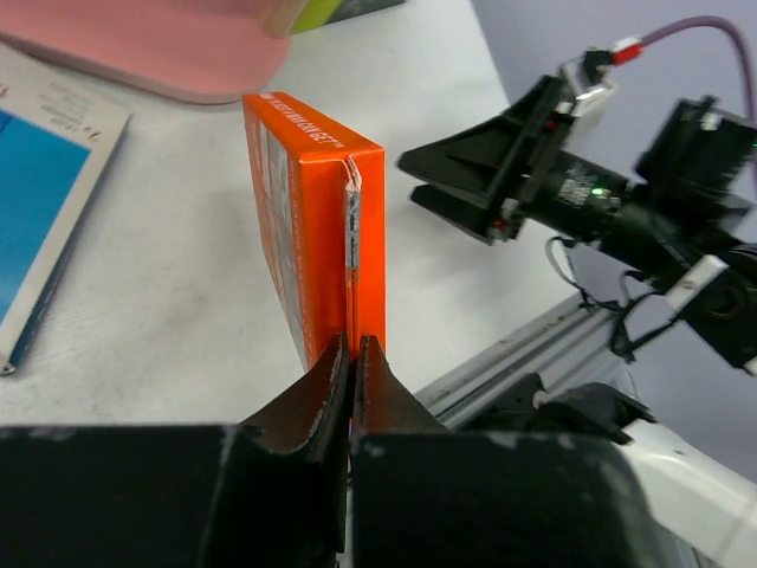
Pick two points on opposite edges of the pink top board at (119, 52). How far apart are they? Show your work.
Real size: about 18.9 cm
Opposite edges: (27, 52), (285, 52)
Size in pixels = 285 - 27 = 258 px
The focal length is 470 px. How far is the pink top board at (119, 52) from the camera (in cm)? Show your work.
Depth = focal length * real size / size in pixels = 470 * 18.9 / 258 = 34.4 cm
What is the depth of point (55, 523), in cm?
3.0
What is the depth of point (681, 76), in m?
0.527
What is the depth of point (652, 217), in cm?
31.6
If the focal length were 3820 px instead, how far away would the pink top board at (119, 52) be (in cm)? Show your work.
Depth = focal length * real size / size in pixels = 3820 * 18.9 / 258 = 279.8 cm
